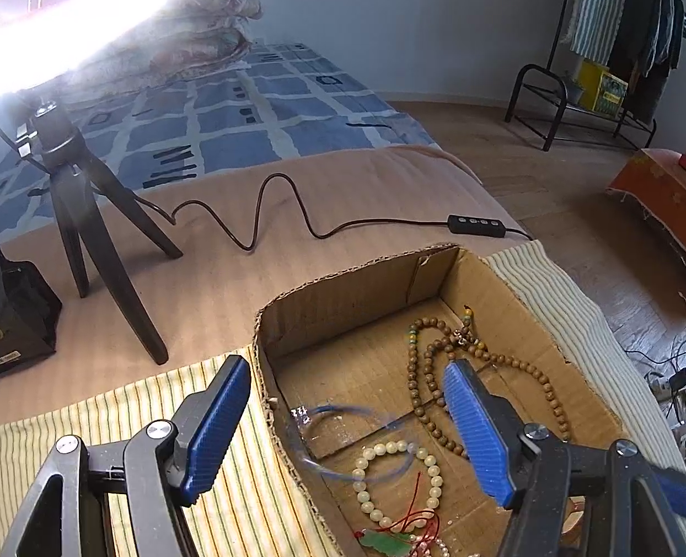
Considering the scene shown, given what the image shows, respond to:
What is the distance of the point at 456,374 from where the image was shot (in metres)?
0.11

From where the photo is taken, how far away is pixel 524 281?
12.16 inches

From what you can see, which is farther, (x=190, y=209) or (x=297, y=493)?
(x=190, y=209)

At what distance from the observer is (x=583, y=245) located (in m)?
0.92

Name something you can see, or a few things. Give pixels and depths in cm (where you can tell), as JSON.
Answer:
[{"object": "cardboard box", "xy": [354, 285], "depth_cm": 22.8}, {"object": "thin blue bangle", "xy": [338, 440]}, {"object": "black tripod", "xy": [84, 236], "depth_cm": 17.9}]

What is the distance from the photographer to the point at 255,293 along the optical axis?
28.7cm

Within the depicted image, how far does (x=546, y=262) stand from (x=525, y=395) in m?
0.18

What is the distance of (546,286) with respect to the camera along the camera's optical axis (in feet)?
1.01

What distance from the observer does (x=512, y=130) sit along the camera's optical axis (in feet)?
4.87

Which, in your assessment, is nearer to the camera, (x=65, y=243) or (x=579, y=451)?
(x=579, y=451)

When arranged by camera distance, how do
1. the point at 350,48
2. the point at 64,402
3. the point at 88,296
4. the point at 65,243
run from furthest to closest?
1. the point at 350,48
2. the point at 88,296
3. the point at 65,243
4. the point at 64,402

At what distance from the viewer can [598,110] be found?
1.37 metres

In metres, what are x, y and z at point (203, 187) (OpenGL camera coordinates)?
(-0.173, 0.113, -0.386)

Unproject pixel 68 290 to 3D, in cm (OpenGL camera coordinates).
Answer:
(-28.4, -1.4, -26.8)

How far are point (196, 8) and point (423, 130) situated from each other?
25.88 inches

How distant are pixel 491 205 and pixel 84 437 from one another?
19.96 inches

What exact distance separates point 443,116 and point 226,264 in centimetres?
154.9

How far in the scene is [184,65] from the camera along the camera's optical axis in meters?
0.72
